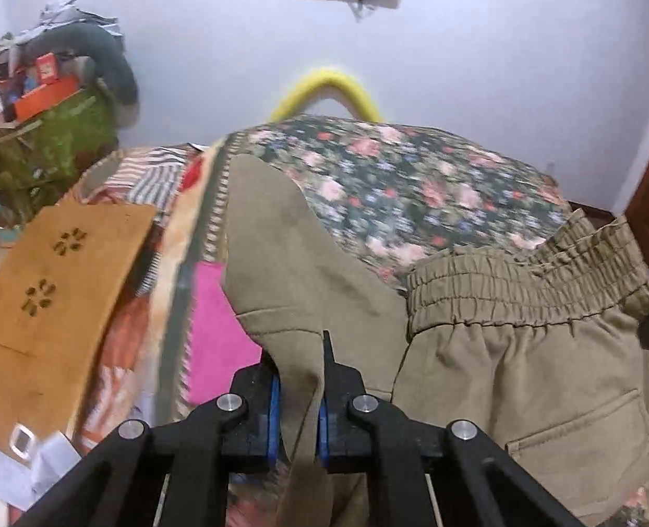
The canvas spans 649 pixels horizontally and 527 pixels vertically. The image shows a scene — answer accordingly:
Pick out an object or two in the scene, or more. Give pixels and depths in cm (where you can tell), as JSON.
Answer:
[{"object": "floral bed", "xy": [425, 191], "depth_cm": 55.4}, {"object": "pants", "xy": [525, 367]}]

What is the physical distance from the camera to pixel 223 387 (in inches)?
12.15

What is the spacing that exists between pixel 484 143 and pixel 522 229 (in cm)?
109.9

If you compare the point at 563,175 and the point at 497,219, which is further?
the point at 563,175

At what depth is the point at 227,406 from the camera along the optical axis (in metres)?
0.075

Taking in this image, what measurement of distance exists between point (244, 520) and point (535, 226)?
0.611m

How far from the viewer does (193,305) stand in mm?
361

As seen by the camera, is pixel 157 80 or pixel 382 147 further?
pixel 157 80

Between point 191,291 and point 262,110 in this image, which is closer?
point 191,291

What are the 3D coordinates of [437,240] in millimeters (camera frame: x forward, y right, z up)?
(505, 187, 37)

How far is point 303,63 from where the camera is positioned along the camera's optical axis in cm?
110.2

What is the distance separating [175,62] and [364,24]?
78.3 cm

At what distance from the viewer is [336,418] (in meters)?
0.076

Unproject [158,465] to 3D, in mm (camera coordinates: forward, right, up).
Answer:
(59, -39, -49)

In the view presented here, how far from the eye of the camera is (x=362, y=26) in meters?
0.988

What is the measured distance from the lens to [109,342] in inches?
14.97

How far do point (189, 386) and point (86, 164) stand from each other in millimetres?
1176

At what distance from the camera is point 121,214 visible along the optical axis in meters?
0.525
